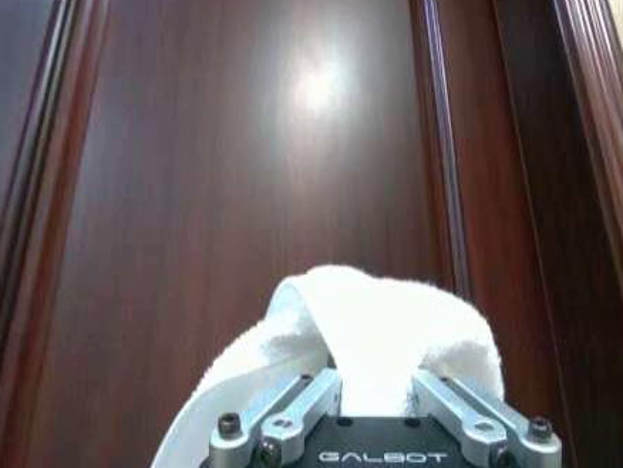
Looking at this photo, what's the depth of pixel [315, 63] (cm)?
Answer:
51.5 cm
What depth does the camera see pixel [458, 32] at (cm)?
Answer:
61.6 cm
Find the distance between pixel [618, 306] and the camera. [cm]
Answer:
44.6 cm
